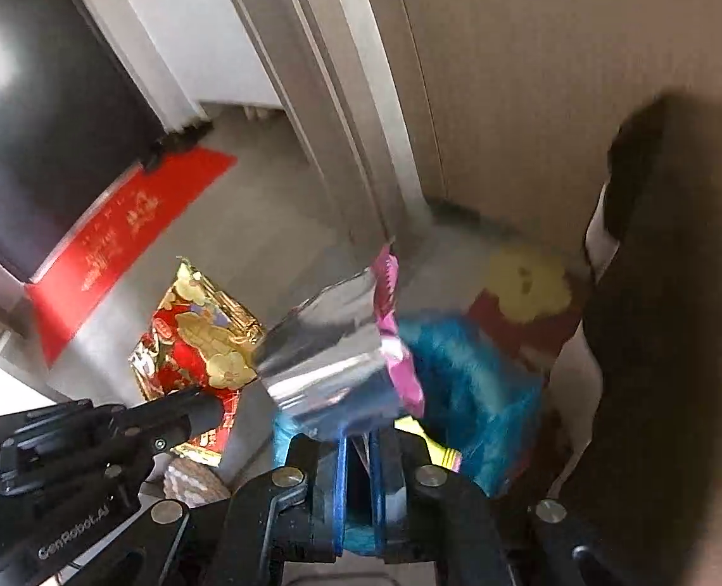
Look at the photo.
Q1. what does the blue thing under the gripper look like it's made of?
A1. thin, crinkly plastic

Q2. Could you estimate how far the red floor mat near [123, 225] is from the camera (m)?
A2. That's 1.296 m.

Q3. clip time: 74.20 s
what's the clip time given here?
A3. 74.20 s

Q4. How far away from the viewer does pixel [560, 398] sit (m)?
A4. Roughly 0.408 m from the viewpoint.

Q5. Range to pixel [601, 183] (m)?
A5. 0.460 m.

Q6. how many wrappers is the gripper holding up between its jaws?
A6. there is one wrapper between the jaws.

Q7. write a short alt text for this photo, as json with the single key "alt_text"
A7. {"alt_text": "a black gripper holding a shiny silver and pink wrapper above a blue plastic bag, with a red and gold packet to the left"}

